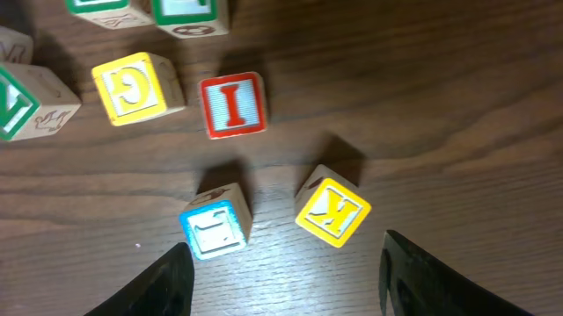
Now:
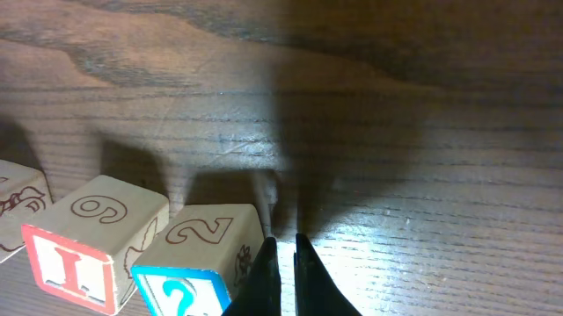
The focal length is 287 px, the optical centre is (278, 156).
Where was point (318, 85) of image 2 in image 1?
[33, 231]
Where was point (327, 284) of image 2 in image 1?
on the gripper
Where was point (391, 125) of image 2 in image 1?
[66, 241]
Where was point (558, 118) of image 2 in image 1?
[119, 229]
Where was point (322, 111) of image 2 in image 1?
[38, 240]
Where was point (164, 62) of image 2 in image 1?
out of view
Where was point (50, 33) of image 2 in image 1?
out of view
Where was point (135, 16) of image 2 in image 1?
out of view
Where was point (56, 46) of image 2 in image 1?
out of view
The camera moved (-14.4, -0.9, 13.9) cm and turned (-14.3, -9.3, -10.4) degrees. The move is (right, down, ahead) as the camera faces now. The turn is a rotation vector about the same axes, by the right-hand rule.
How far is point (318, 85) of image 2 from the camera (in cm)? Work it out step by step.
In image 1: (33, 231)
Lens distortion: small
Corrected for the turn = (33, 231) rotated by (14.3, 9.3, 10.4) degrees = (105, 118)
Shift in x = 105 - 318 = -213 px
Pixels from centre = 105 - 278 = -173 px
Depth = (focal length × move right - pixels from centre × move ahead) / shift = (287 × (-14.4) - (-173) × 13.9) / (-213) = (-4132.8 - (-2404.7)) / (-213) = -1728.1 / (-213) = 8.1 cm
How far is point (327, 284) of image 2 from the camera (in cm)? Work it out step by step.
In image 1: it moves with the camera, so can't triangulate
Estimated depth ≈ 6.2 cm
